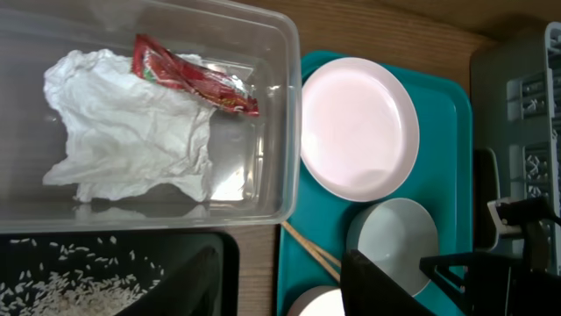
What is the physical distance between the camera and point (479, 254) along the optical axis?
11.43 inches

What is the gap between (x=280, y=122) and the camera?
0.34 meters

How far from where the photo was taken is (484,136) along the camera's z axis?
443 mm

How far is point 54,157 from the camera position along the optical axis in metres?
0.27

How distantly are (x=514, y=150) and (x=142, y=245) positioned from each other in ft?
1.65

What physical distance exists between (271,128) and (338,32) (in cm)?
17.4

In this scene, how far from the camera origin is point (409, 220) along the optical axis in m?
0.38

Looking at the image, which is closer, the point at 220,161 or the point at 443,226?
the point at 220,161

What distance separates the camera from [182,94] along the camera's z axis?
0.29m

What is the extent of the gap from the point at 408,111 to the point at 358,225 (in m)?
0.17

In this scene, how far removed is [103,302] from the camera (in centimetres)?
27.8

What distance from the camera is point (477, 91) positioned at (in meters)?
0.46

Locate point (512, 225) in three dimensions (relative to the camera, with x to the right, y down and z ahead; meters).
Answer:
(0.237, 0.068, 0.289)

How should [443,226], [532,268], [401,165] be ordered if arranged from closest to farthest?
[532,268]
[401,165]
[443,226]

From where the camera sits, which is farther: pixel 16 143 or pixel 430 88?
pixel 430 88

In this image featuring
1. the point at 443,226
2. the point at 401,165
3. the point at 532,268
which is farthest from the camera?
the point at 443,226

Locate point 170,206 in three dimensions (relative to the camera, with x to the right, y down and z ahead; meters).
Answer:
(-0.116, 0.050, 0.298)

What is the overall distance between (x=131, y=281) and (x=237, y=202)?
13.2cm

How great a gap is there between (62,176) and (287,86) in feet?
0.72

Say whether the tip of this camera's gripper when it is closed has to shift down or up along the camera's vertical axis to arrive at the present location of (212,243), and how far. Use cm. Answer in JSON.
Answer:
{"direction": "down", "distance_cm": 6.0}

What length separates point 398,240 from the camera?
0.38 m

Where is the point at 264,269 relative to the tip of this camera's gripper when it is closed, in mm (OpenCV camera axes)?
(-19, 95, 238)

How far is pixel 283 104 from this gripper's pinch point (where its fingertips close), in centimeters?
18.6

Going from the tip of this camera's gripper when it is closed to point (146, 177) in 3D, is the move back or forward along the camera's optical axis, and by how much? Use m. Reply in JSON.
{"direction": "forward", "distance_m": 0.182}

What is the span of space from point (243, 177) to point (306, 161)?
0.253 feet

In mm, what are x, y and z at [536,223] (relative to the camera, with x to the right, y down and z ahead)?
(248, 63, 275)

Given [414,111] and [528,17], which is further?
[528,17]
